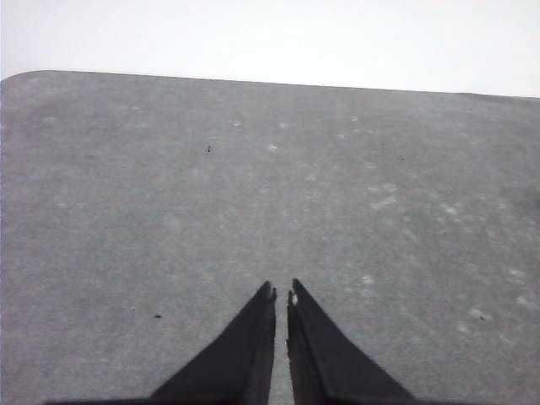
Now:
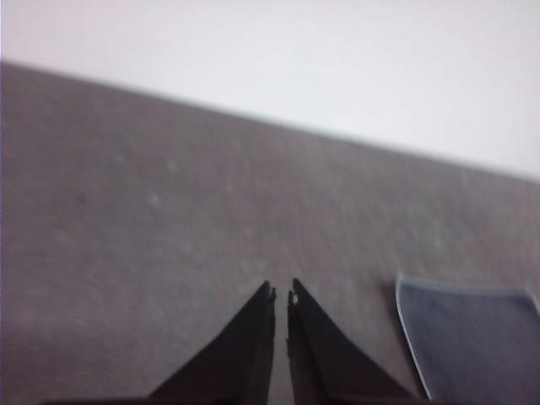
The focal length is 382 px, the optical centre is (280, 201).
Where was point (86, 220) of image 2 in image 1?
[213, 161]
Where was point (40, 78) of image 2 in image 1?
[162, 82]
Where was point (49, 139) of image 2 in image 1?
[175, 115]
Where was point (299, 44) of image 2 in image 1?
[389, 0]
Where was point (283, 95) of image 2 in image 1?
[381, 59]
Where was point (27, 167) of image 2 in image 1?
[160, 132]
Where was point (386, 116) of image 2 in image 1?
[500, 61]
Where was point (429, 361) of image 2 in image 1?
out of view
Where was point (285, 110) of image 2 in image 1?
[385, 75]
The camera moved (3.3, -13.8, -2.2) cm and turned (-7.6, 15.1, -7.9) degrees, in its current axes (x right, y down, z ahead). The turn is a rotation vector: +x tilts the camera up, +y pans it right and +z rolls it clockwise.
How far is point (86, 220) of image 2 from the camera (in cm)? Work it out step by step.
In image 1: (213, 161)
Lens distortion: small
With the camera's turn undone = (213, 161) rotated by (7.6, -15.1, 7.9) degrees = (109, 85)
Shift in y = 85 - 220 = -135 px
Pixels from centre = 85 - 201 = -116 px
Depth = (focal length * move down - pixels from centre * move ahead) / shift = (382 * (-13.8) - (-116) * (-2.2)) / (-135) = (-5271.6 - 255.2) / (-135) = -5526.8 / (-135) = 40.9 cm
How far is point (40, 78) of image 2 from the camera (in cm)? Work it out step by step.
In image 1: (162, 82)
Lens distortion: small
With the camera's turn undone = (162, 82) rotated by (7.6, -15.1, 7.9) degrees = (53, -22)
Shift in y = -22 - 78 = -100 px
Pixels from centre = -22 - 201 = -223 px
Depth = (focal length * move down - pixels from centre * move ahead) / shift = (382 * (-13.8) - (-223) * (-2.2)) / (-100) = (-5271.6 - 490.6) / (-100) = -5762.2 / (-100) = 57.6 cm
